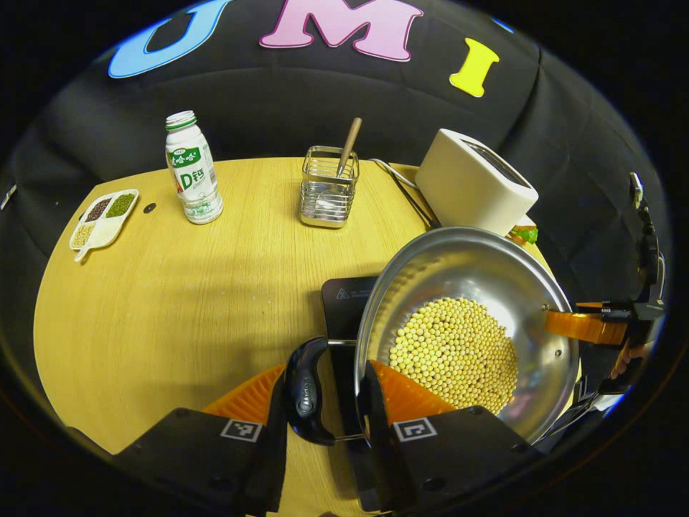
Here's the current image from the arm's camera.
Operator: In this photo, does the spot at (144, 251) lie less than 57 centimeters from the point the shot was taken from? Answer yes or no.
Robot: yes
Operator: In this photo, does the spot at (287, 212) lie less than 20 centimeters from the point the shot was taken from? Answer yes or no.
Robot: no
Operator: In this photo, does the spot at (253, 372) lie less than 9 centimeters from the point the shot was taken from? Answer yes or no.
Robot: no
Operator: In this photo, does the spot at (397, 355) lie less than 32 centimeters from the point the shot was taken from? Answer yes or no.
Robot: yes
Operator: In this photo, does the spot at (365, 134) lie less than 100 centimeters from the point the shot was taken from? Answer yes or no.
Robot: yes
